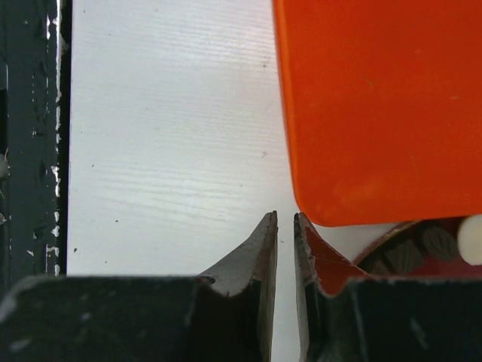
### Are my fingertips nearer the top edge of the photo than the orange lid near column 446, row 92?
nope

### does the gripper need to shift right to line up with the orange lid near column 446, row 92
yep

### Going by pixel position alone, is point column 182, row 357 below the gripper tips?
yep

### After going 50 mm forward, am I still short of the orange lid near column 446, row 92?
yep

